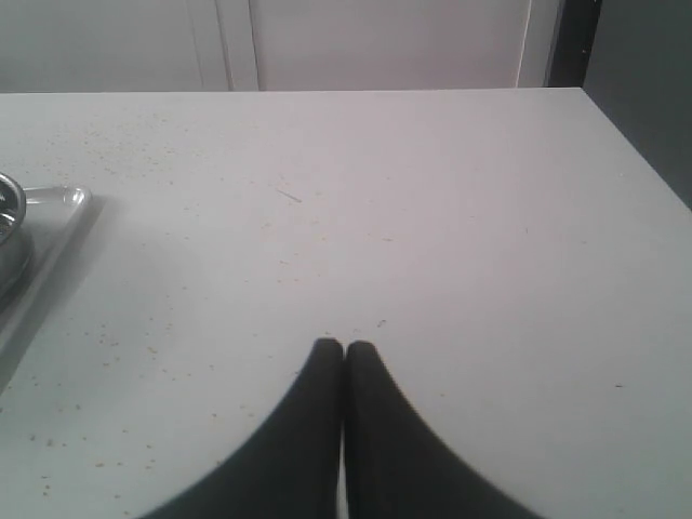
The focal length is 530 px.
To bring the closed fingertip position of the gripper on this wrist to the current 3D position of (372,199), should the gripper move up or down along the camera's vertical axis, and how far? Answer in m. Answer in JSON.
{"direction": "up", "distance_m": 0.066}

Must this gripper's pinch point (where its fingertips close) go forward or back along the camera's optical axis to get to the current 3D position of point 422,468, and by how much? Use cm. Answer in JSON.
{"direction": "back", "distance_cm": 5.0}

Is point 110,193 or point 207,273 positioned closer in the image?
point 207,273

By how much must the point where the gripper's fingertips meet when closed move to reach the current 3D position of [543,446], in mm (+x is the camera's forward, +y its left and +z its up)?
(168, -107, -80)

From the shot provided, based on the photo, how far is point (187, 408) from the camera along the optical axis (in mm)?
314

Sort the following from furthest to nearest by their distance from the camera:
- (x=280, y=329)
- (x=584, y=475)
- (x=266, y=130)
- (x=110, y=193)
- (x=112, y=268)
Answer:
1. (x=266, y=130)
2. (x=110, y=193)
3. (x=112, y=268)
4. (x=280, y=329)
5. (x=584, y=475)

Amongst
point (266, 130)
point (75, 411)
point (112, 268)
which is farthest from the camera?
point (266, 130)

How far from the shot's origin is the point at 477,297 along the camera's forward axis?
1.254 feet

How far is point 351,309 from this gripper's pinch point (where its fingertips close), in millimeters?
257

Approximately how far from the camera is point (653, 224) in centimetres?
44.6

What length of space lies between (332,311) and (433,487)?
12.24 inches

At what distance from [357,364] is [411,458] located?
0.031m

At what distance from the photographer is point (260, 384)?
326mm

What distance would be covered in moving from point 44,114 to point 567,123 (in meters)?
0.629

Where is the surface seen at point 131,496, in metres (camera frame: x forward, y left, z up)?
(0.273, 0.108, -0.132)

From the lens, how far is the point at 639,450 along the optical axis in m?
0.285

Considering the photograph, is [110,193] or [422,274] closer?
[422,274]

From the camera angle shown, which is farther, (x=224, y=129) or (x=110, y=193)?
(x=224, y=129)

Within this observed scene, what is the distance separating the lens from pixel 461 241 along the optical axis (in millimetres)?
435

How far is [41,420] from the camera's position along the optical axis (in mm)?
311

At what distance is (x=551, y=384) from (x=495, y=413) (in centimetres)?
4.3

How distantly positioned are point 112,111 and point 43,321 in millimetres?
373

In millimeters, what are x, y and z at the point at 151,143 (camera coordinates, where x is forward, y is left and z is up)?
(598, 215, 104)

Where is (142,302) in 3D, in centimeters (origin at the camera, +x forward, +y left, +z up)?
(38.9, 14.7, -4.8)

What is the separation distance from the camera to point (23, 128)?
640 millimetres

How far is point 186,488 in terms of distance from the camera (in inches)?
10.86

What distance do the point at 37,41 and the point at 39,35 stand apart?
0.039 feet
